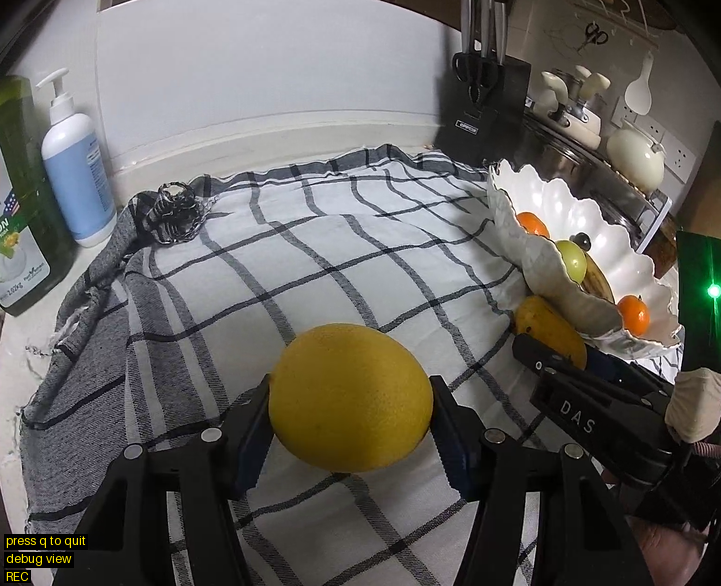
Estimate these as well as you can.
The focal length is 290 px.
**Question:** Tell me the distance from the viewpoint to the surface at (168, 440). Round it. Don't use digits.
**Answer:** Eleven centimetres.

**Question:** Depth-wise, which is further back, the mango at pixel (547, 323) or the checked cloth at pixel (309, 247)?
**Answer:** The checked cloth.

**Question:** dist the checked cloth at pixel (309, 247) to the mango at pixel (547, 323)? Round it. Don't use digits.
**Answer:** Nineteen centimetres.

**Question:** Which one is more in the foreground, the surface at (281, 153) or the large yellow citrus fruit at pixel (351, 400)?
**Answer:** The large yellow citrus fruit at pixel (351, 400).

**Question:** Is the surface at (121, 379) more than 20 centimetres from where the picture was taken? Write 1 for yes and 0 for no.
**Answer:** 0

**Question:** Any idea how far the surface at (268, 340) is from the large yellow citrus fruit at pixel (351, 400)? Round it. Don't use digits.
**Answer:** Ten centimetres.

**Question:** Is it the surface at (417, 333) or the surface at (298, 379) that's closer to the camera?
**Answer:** The surface at (298, 379).

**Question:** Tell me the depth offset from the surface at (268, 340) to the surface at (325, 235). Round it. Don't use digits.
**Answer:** Seven centimetres.

